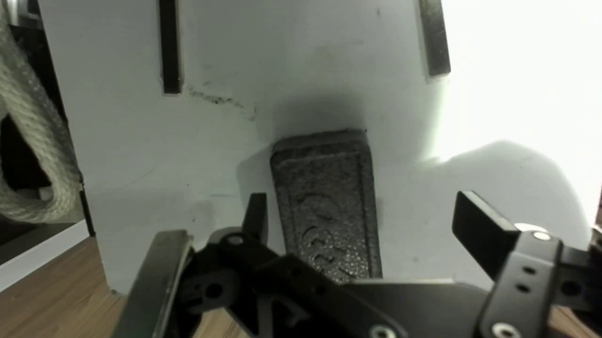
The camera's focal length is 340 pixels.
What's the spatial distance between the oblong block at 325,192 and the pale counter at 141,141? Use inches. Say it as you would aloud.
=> five inches
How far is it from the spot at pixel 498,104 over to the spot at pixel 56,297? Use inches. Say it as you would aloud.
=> thirty-five inches
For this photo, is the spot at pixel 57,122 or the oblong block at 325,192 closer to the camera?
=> the oblong block at 325,192
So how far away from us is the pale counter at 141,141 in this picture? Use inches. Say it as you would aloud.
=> eight inches
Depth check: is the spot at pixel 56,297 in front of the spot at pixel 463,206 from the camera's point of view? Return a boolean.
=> false
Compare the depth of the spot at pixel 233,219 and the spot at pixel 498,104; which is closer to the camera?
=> the spot at pixel 498,104
